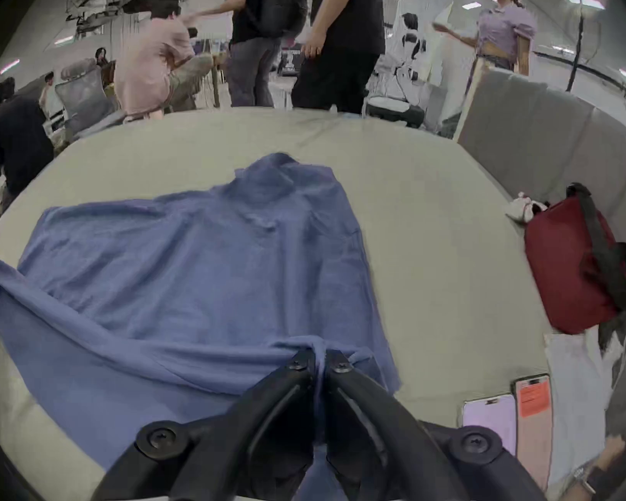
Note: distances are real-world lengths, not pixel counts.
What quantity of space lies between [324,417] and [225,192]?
0.864 feet

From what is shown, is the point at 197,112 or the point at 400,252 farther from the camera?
the point at 197,112

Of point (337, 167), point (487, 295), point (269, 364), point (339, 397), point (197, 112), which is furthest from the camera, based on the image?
point (197, 112)

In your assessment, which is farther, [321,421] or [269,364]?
[269,364]

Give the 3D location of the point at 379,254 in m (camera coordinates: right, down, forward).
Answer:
(0.074, 0.005, 0.236)

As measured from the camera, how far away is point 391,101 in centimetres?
208.1

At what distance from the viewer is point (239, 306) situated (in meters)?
0.180

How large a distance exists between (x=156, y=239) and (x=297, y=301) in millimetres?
184

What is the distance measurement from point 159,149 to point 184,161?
14.0 centimetres

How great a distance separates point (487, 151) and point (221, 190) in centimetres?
72.9

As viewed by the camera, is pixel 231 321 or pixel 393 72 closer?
pixel 231 321

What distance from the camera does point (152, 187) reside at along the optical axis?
29.4 centimetres

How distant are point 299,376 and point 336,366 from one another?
0.016 m

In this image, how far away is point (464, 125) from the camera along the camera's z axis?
1.945 ft

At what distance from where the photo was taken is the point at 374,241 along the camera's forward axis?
0.250 metres

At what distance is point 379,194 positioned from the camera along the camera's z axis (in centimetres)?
31.9

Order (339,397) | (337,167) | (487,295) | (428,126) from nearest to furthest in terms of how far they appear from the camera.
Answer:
(339,397) → (487,295) → (337,167) → (428,126)

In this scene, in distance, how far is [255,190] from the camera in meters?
0.266

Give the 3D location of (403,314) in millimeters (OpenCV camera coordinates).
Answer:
(84, 60, 187)

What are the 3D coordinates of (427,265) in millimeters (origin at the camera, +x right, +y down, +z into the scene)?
(131, 17, 231)

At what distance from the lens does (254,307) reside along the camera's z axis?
0.592 ft

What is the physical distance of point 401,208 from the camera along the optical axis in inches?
11.86

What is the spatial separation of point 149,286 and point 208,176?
206mm
